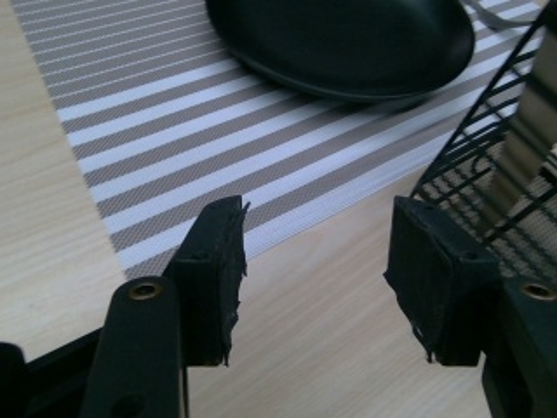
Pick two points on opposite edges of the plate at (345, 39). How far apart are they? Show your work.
Physical span ≈ 18.1 cm
Opposite edges: (228, 51), (472, 51)
Apparent span = 472 - 228 = 244 px
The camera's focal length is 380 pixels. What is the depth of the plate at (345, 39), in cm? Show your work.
Depth = focal length * physical span / apparent span = 380 * 18.1 / 244 = 28.2 cm
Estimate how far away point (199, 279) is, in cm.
7.5
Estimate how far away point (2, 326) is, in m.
0.17
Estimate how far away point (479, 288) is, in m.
0.07
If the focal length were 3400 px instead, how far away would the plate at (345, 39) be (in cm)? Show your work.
Depth = focal length * physical span / apparent span = 3400 * 18.1 / 244 = 252.2 cm
